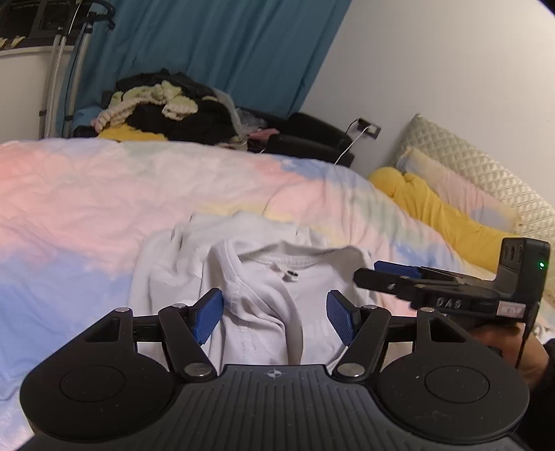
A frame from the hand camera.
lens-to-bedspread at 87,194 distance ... 0.315 m
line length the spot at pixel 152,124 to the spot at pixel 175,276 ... 1.020 m
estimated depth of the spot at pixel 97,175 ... 0.363 m
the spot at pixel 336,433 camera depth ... 0.039 m
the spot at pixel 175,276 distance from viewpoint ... 0.253 m
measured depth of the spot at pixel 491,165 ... 0.933 m
